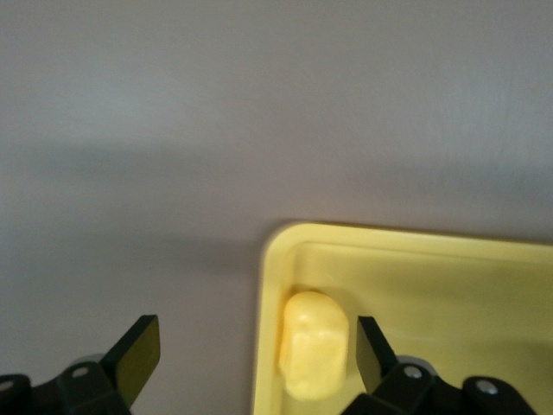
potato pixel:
(313, 354)
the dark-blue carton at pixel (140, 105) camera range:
Can't see any dark-blue carton
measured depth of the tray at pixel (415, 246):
27.9 cm
